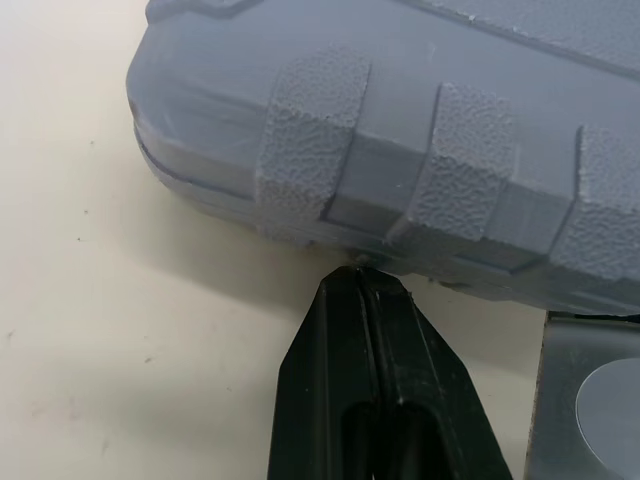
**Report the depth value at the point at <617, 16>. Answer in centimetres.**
About 6.4 centimetres.

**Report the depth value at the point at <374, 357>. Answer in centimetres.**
About 6.4 centimetres.

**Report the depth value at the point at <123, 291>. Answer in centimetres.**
About 9.0 centimetres.

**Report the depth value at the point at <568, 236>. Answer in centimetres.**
About 6.1 centimetres.

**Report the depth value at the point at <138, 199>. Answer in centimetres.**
About 9.3 centimetres.

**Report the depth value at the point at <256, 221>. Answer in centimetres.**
About 7.3 centimetres.

